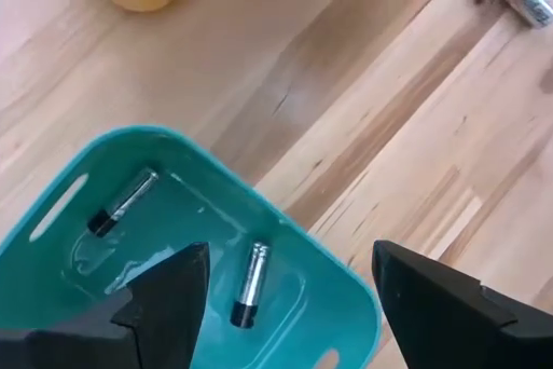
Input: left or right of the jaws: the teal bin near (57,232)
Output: left
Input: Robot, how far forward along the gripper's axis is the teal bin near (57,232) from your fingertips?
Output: around 61 mm
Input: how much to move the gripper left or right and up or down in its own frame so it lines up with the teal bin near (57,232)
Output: left: 114 mm; down: 21 mm
